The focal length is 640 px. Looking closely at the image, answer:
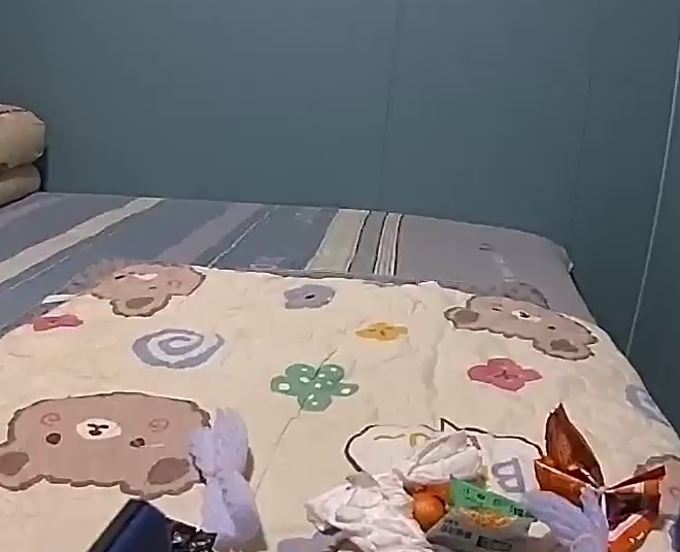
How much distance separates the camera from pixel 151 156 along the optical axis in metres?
2.053

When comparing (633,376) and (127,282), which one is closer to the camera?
(633,376)

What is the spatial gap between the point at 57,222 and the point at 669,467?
5.263 feet

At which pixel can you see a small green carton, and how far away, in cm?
(482,526), 41.6 cm

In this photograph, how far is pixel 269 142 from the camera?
197.2 centimetres

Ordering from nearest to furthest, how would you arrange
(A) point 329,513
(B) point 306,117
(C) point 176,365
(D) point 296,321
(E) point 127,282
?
1. (A) point 329,513
2. (C) point 176,365
3. (D) point 296,321
4. (E) point 127,282
5. (B) point 306,117

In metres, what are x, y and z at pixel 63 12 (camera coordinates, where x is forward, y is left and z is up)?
(1.979, 1.008, 0.943)

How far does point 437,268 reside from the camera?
1353mm

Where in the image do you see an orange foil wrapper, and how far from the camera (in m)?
[585,468], 0.482 m

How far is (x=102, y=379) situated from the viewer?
68.5 cm

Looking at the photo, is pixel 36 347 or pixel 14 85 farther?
pixel 14 85

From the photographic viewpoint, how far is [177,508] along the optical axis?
48.4cm

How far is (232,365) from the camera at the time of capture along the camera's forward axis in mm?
738

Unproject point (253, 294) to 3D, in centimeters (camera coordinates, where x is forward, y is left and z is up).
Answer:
(95.1, 13.0, -2.6)

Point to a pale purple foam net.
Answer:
[226, 473]

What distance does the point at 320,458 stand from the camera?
56.7 cm

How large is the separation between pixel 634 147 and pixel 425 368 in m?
1.379

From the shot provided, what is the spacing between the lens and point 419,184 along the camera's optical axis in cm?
192.2

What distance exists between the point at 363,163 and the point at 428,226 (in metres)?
0.319

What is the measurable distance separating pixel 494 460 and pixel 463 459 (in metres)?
0.063
